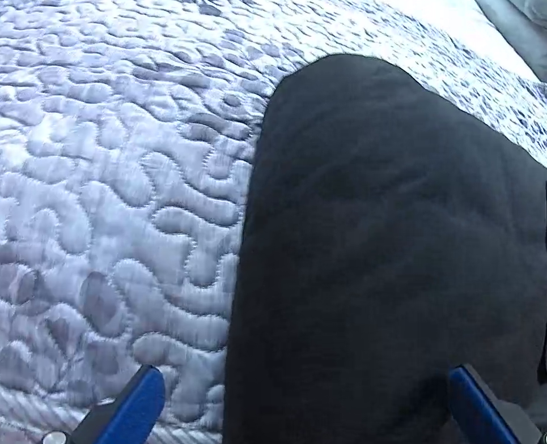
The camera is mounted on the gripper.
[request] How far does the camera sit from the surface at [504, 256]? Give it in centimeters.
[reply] 13.2
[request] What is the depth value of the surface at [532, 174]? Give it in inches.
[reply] 6.2
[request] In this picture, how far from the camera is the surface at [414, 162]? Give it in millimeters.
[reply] 136
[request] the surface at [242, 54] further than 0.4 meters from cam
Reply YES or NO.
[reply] NO
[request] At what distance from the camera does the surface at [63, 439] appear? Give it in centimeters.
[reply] 6.2
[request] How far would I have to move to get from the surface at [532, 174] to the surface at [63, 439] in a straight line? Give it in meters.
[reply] 0.237
